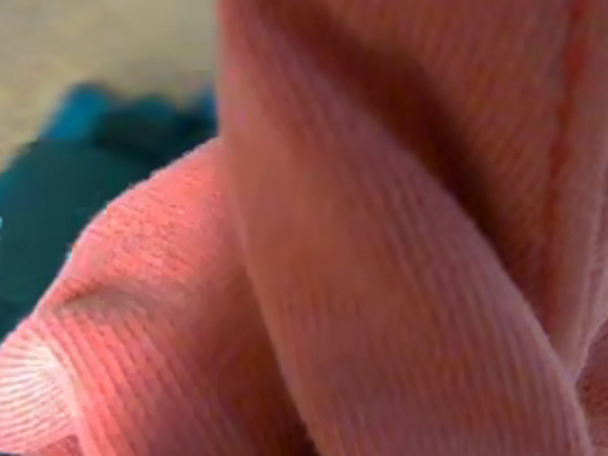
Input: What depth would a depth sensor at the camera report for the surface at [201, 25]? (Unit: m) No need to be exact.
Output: 0.42m
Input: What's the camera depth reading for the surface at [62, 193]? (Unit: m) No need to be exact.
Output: 0.31m
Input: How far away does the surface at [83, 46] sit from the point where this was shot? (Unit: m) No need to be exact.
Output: 0.41m
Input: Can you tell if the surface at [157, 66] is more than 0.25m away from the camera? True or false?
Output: True
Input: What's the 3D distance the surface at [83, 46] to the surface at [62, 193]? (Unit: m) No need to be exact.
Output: 0.13m
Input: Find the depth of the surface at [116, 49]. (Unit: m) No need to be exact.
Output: 0.41m
